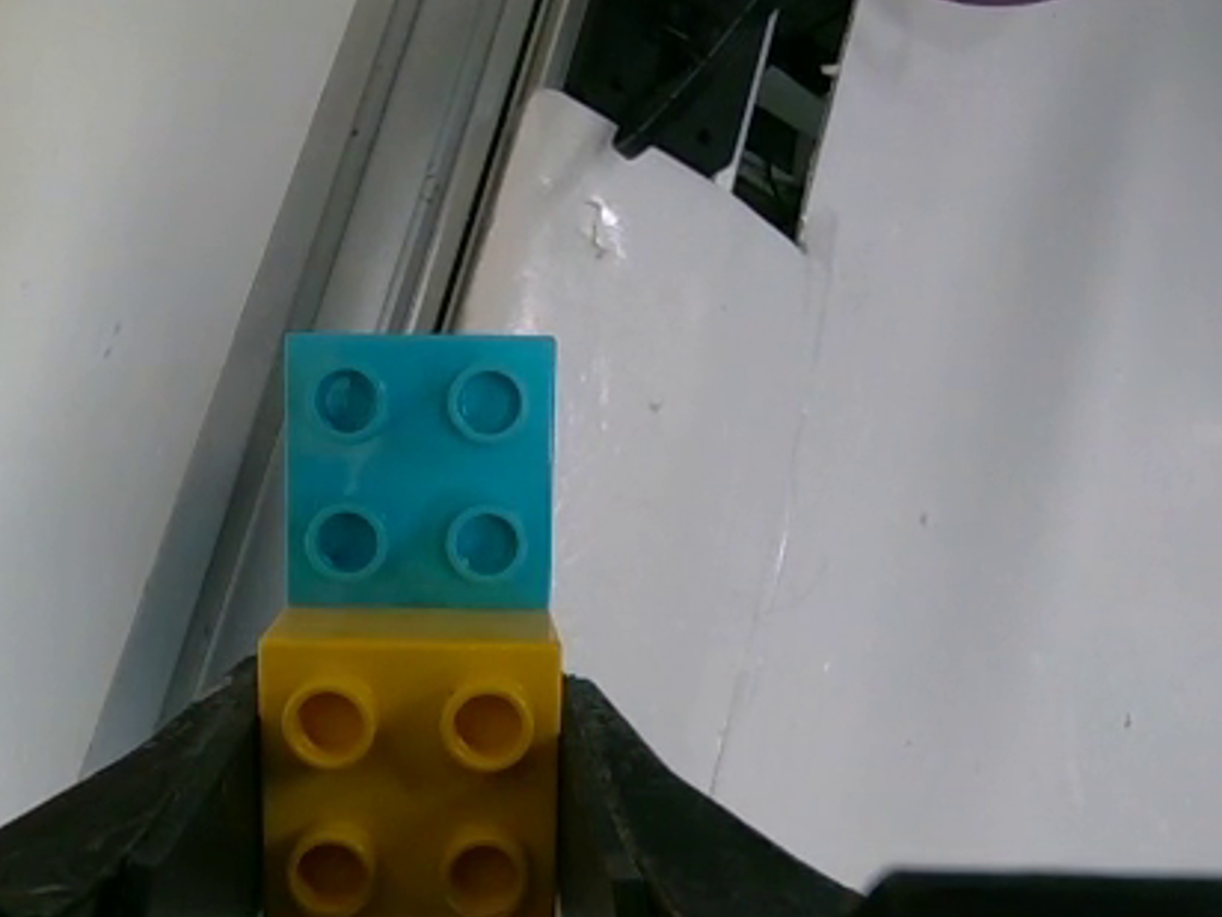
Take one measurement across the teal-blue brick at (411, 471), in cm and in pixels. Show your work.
Physical size ≈ 3.1 cm
Edge pixels: (289, 471), (550, 471)
Size in the image = 550 - 289 = 261 px
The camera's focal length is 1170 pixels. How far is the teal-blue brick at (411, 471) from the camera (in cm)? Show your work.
Depth = focal length × physical size / size in the image = 1170 × 3.1 / 261 = 13.9 cm
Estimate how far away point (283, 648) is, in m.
0.12
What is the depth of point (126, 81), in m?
0.35
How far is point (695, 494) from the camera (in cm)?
42.9
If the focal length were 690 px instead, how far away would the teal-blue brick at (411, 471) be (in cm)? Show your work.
Depth = focal length × physical size / size in the image = 690 × 3.1 / 261 = 8.2 cm
